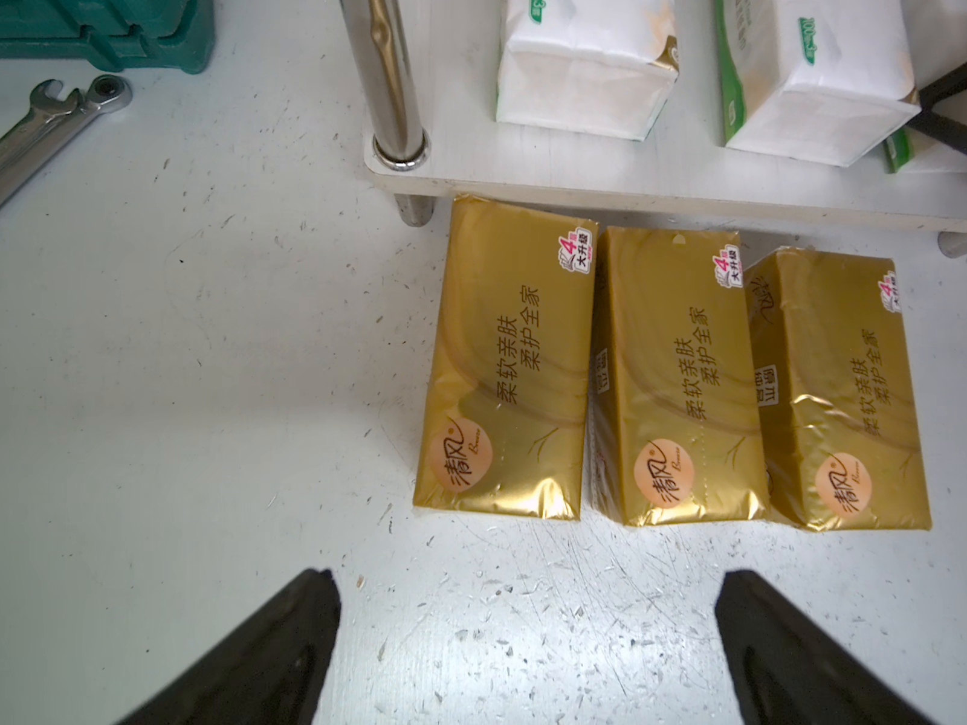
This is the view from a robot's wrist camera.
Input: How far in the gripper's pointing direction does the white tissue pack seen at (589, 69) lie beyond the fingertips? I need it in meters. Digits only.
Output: 0.18
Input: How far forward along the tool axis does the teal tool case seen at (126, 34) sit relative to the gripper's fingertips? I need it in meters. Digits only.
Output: 0.24
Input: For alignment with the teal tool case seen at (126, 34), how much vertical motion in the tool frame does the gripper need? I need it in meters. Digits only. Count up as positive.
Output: 0.14
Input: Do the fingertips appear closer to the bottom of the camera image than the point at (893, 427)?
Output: yes
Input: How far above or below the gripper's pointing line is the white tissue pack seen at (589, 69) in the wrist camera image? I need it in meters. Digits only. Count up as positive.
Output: 0.12
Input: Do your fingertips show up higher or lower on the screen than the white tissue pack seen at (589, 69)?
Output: lower
